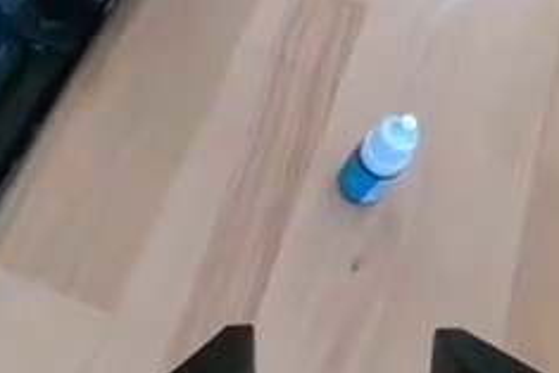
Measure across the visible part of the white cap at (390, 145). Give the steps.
True size: about 2.4 cm
Edges: (368, 168), (415, 121)
Size in the image = sqrt((415 - 368)^2 + (168 - 121)^2) = 66 px
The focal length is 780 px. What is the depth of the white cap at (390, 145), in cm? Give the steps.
Depth = focal length * true size / size in the image = 780 * 2.4 / 66 = 28.4 cm
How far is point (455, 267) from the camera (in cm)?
30.8
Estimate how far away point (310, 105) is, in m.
0.321
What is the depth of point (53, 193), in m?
0.276
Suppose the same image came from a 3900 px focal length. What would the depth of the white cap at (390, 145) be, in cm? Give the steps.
Depth = focal length * true size / size in the image = 3900 * 2.4 / 66 = 141.8 cm
